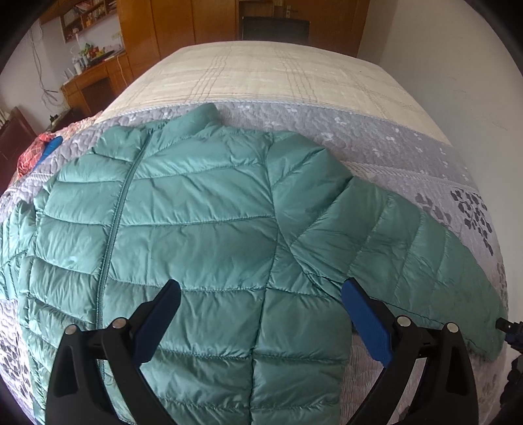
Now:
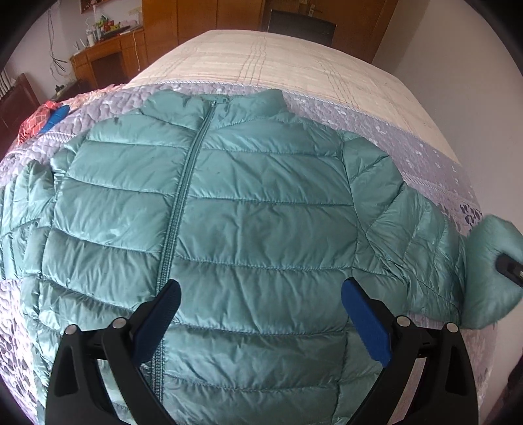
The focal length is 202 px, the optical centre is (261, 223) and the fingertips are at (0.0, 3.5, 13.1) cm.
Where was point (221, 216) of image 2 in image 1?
[139, 241]
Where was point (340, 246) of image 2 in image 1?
[248, 264]
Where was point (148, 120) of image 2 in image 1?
[97, 158]
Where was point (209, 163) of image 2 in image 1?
[135, 192]
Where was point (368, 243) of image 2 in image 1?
[293, 258]
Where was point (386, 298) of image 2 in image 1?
[312, 325]
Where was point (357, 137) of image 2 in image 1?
[291, 135]
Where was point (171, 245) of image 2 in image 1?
[106, 268]
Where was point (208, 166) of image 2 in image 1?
[134, 196]
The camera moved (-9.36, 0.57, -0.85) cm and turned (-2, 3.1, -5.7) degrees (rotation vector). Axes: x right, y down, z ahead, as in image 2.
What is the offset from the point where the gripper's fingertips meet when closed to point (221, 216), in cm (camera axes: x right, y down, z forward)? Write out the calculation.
In image 1: (139, 241)
Lens distortion: too large to triangulate
Depth by eye ≈ 17.0 cm
Right of the camera = (x - centre x) × depth / focal length = (221 - 261) × 17.0 / 202 = -3.4 cm
Down from the camera = (y - centre y) × depth / focal length = (216 - 223) × 17.0 / 202 = -0.6 cm
Offset = (right, down, depth) - fingertips = (-3.4, -0.6, 17.0) - (0.0, 3.5, 13.1) = (-3.4, -4.1, 3.9) cm
Between the fingers? no
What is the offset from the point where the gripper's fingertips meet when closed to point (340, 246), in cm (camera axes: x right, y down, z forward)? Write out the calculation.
In image 1: (248, 264)
Lens distortion: small
With the camera's turn undone = (248, 264) rotated by (2, -3.1, 5.7) degrees = (233, 255)
Parallax in x = 233 - 340 = -107 px
Pixels from centre = 233 - 261 = -28 px
Depth = (focal length × move right - pixels from centre × move ahead) / parallax = (202 × (-9.36) - (-28) × (-0.85)) / (-107) = (-1890.72 - 23.8) / (-107) = -1914.52 / (-107) = 17.9 cm
Right of the camera ≈ 7.4 cm
Down from the camera ≈ 2.2 cm
Offset = (right, down, depth) - fingertips = (7.4, 2.2, 17.9) - (0.0, 3.5, 13.1) = (7.4, -1.3, 4.8) cm
Between the fingers? no
